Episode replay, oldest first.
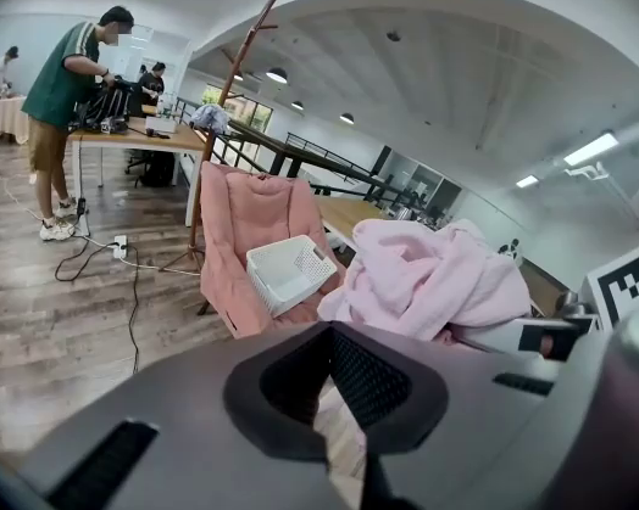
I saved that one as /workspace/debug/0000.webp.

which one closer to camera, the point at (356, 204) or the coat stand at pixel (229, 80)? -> the coat stand at pixel (229, 80)
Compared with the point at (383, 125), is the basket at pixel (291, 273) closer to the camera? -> yep
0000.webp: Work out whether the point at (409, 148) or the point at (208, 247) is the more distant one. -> the point at (409, 148)
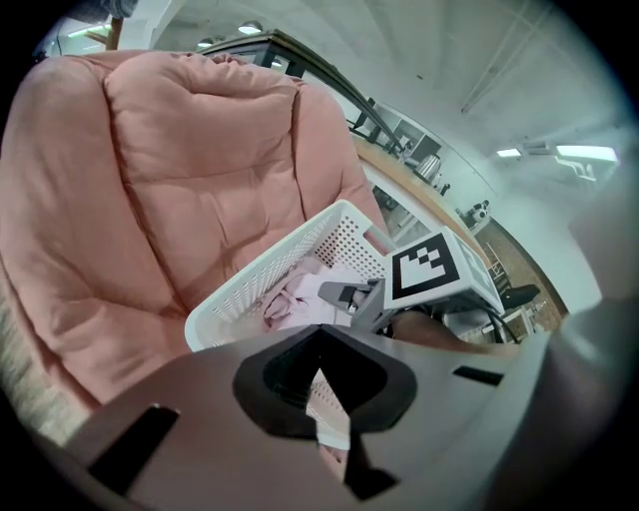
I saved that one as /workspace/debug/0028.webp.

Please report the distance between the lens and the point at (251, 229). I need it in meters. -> roughly 0.3m
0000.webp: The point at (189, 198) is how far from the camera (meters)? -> roughly 1.3m
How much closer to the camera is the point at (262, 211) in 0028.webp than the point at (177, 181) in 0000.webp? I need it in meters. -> 1.6m
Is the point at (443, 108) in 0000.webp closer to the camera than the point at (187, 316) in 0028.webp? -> nope
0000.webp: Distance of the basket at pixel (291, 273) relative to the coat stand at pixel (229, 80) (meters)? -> roughly 1.0m
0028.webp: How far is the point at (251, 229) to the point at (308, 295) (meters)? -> roughly 0.2m
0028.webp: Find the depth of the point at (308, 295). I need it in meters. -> roughly 0.3m
